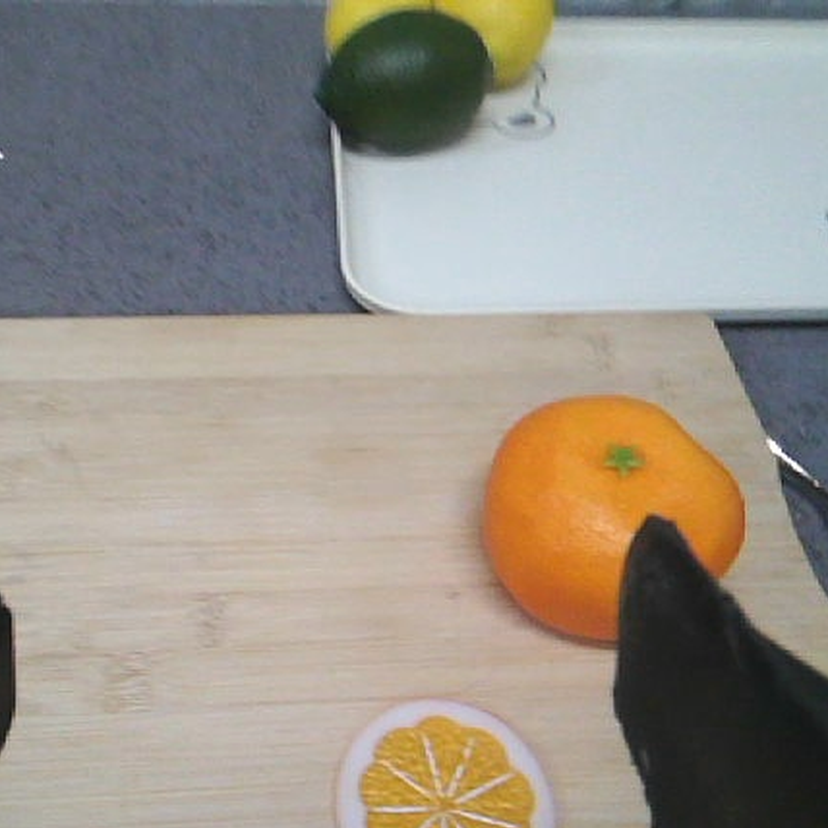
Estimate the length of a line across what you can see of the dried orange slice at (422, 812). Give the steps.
Actual size ≈ 5.8 cm
Opposite edges: (337, 812), (554, 812)
Size in pixels = 554 - 337 = 217 px
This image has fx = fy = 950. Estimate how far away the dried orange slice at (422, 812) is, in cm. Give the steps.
Depth = focal length * actual size / size in pixels = 950 * 5.8 / 217 = 25.4 cm
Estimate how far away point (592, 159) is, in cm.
49.6
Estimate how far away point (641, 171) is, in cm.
49.0
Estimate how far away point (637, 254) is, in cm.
44.2
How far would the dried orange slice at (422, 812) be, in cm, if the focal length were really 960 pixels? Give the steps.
Depth = focal length * actual size / size in pixels = 960 * 5.8 / 217 = 25.7 cm
